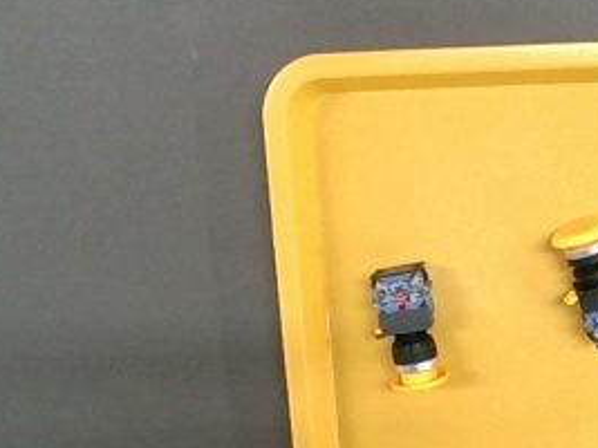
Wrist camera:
- Report the depth value at the yellow tray at (496, 157). (in inches)
Not visible? Then just say "absent".
- The camera sees the yellow tray at (496, 157) at a depth of 21.3 in.
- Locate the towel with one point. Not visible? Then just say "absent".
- absent
